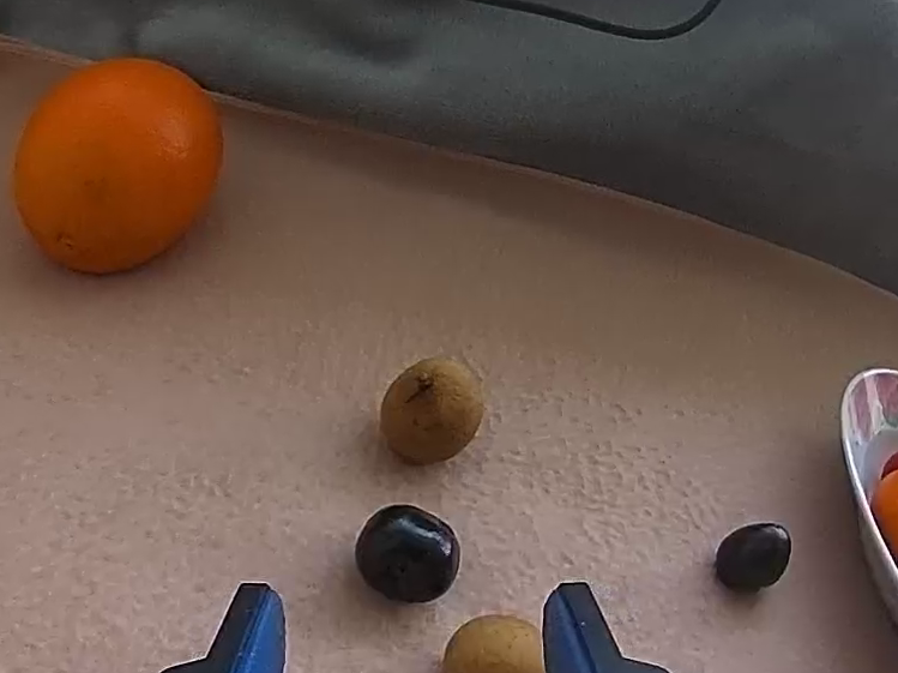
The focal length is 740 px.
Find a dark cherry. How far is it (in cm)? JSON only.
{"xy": [405, 548], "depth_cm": 16.8}
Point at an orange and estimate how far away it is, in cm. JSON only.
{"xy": [119, 154], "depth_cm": 18.8}
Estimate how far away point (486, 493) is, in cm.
20.7
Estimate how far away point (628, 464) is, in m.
0.231
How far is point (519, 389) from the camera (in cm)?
23.8
